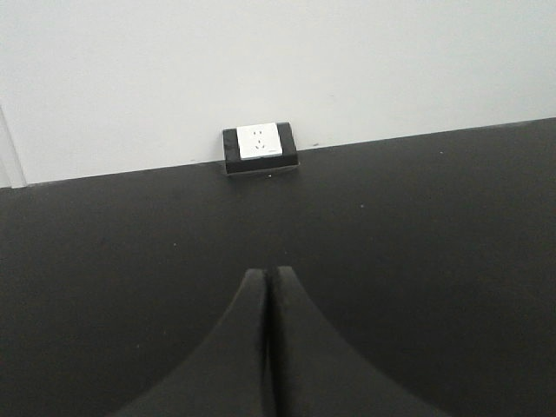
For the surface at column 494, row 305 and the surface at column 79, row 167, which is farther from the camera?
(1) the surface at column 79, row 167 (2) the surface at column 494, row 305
1
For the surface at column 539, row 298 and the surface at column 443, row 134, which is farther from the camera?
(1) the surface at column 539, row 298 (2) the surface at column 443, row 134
2
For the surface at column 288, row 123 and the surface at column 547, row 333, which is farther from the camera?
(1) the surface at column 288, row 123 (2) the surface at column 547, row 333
1
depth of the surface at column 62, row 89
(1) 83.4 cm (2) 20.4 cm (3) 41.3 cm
1
